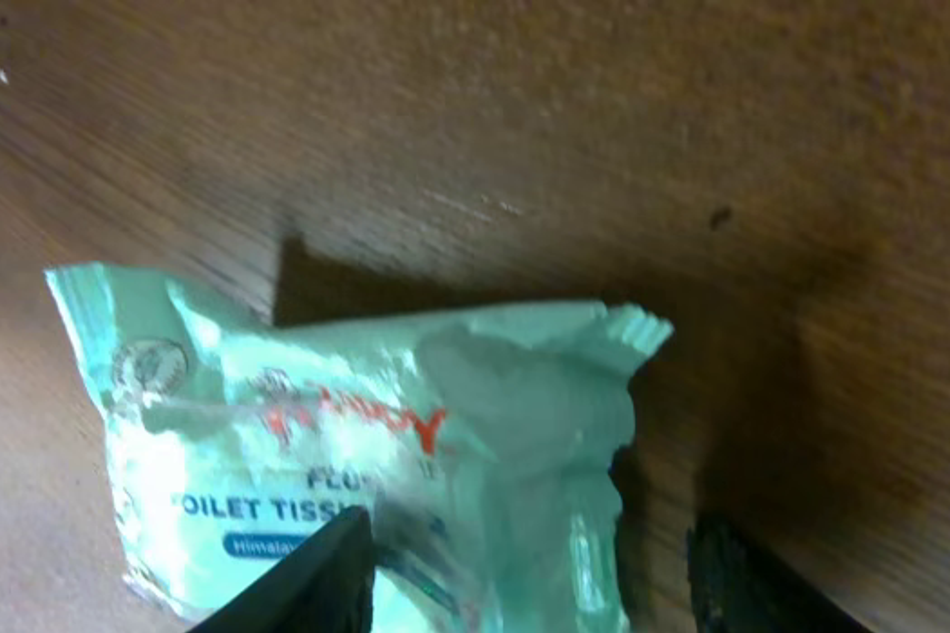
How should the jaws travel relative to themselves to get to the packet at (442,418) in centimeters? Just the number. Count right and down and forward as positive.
-1.2, -2.2, 0.1
